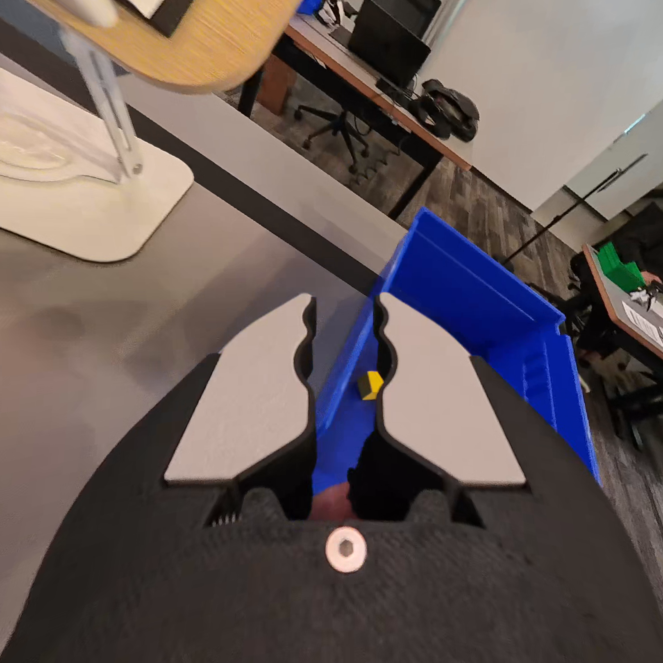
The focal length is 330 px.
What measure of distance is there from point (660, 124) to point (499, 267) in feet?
18.73

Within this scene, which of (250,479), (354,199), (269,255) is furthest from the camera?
(354,199)

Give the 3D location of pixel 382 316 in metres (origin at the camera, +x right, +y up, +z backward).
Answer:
(0.019, 0.006, -0.118)

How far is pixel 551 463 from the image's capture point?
0.07 m

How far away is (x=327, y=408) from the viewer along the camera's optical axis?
179 mm

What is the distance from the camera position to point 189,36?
16.1 cm

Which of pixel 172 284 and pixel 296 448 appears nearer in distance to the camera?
pixel 296 448

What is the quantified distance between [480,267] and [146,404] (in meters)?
0.35

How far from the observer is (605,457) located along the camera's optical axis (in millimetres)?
2166

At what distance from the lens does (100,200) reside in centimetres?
29.1

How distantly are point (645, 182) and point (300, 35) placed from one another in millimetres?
5858

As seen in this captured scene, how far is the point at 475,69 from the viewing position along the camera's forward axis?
10.810ft

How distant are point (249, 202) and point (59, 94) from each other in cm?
20.5

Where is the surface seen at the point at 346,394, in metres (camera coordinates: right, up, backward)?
(0.015, -0.057, -0.304)

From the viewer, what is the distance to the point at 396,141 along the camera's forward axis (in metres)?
1.43

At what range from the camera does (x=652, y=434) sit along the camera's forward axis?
8.702ft

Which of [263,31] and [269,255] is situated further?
[269,255]
